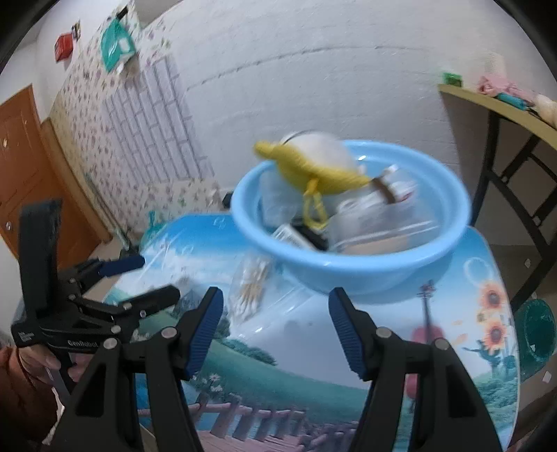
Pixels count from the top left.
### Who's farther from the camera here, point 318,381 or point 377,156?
point 377,156

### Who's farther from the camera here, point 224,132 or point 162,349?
point 224,132

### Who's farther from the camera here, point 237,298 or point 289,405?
point 237,298

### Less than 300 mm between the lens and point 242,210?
yes

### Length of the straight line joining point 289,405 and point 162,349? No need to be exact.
approximately 132 mm

